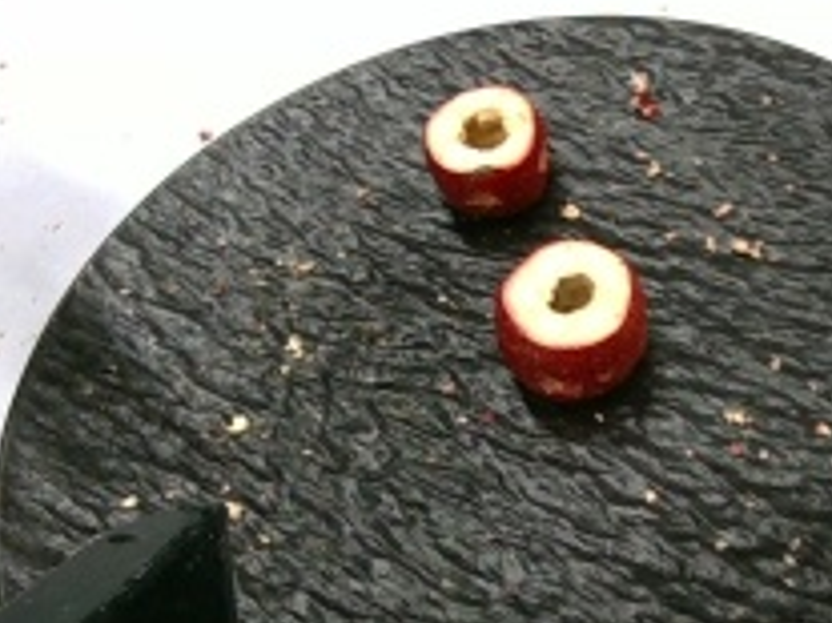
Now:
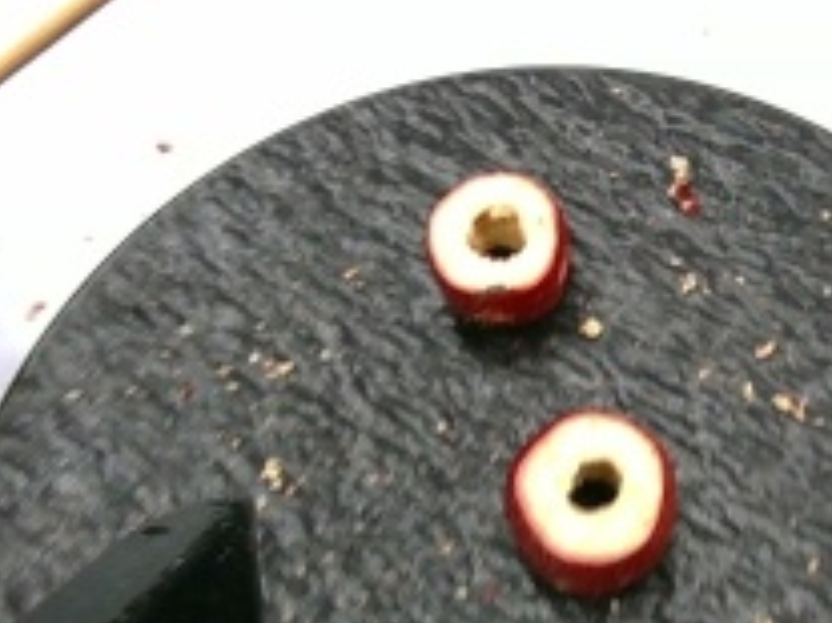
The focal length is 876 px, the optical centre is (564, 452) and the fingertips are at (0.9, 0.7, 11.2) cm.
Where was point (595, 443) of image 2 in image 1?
[570, 262]
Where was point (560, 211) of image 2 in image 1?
[538, 113]
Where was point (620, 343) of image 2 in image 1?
[595, 221]
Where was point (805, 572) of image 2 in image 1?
[769, 372]
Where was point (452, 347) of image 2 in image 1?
[453, 241]
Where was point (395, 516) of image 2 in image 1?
[403, 369]
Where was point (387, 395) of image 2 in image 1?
[397, 277]
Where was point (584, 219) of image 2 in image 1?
[560, 133]
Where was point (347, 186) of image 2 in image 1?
[359, 127]
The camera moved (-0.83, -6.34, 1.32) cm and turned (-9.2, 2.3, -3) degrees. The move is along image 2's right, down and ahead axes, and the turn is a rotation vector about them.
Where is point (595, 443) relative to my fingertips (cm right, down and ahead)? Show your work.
Match in image 1: (570, 262)
Lens distortion: small
With the camera's turn undone = (570, 262) rotated by (9.2, -2.3, 3) degrees = (548, 108)
Shift in y = 108 - 443 = -335 px
Pixels from centre = 108 - 452 = -344 px
Depth = (focal length · move down - pixels from centre · move ahead) / shift = (876 · (-6.34) - (-344) · 1.32) / (-335) = (-5553.84 - (-454.08)) / (-335) = -5099.76 / (-335) = 15.2 cm
Right of the camera = (x - centre x) · depth / focal length = (595 - 564) · 15.2 / 876 = 0.5 cm
Down from the camera = (y - centre y) · depth / focal length = (443 - 452) · 15.2 / 876 = -0.2 cm
Offset = (right, down, depth) - fingertips = (0.5, -0.2, 15.2) - (0.9, 0.7, 11.2) = (-0.4, -0.9, 4.0) cm
If I closed now, would that point be between the fingertips? no
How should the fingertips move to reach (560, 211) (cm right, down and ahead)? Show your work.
Match in image 1: (538, 113)
Lens distortion: small
With the camera's turn undone = (538, 113) rotated by (9.2, -2.3, 3) degrees = (522, -64)
Shift in y = -64 - 211 = -275 px
Pixels from centre = -64 - 452 = -516 px
Depth = (focal length · move down - pixels from centre · move ahead) / shift = (876 · (-6.34) - (-516) · 1.32) / (-275) = (-5553.84 - (-681.12)) / (-275) = -4872.72 / (-275) = 17.7 cm
Right of the camera = (x - centre x) · depth / focal length = (560 - 564) · 17.7 / 876 = -0.1 cm
Down from the camera = (y - centre y) · depth / focal length = (211 - 452) · 17.7 / 876 = -4.9 cm
Offset = (right, down, depth) - fingertips = (-0.1, -4.9, 17.7) - (0.9, 0.7, 11.2) = (-1.0, -5.6, 6.5) cm
If I closed now, would that point be between the fingertips? no
